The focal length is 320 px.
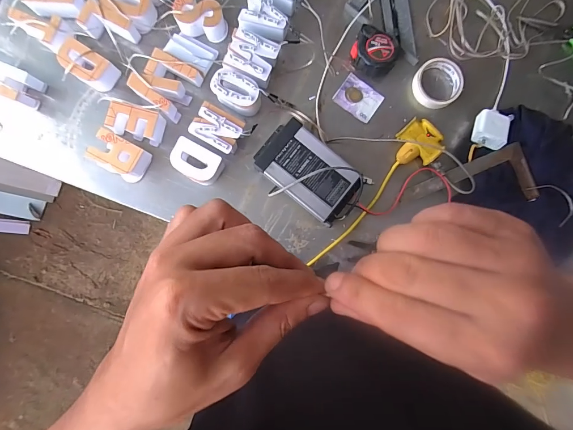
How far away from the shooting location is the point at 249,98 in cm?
58.1

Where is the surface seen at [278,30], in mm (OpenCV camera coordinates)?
(-13, -337, 591)

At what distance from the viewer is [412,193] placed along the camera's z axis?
62.5cm

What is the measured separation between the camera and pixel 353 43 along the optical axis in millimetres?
629

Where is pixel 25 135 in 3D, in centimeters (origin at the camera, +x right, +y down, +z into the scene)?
(-49.1, -14.9, 62.7)

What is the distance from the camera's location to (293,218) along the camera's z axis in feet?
2.025

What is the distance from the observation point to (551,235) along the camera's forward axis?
614mm

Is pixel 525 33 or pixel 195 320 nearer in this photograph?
pixel 195 320

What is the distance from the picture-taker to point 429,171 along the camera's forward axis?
0.614 m

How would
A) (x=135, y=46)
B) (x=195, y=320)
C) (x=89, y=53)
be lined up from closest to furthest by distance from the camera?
(x=195, y=320)
(x=89, y=53)
(x=135, y=46)

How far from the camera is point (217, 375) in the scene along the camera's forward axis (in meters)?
0.159

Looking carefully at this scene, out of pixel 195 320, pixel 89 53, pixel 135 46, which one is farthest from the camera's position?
pixel 135 46

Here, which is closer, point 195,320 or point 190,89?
point 195,320

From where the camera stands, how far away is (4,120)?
0.622 meters

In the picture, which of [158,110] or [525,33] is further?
[525,33]

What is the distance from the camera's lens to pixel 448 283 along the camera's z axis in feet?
0.460

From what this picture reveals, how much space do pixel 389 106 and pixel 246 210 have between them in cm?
35.0

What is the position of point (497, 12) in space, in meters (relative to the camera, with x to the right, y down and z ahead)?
(0.435, -0.417, 0.653)

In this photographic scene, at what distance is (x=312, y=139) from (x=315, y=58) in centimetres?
17.1

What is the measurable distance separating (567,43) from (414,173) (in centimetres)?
46.1

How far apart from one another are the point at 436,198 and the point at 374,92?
0.796ft

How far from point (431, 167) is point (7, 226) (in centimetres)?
159.0

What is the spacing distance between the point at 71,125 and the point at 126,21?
21.7cm
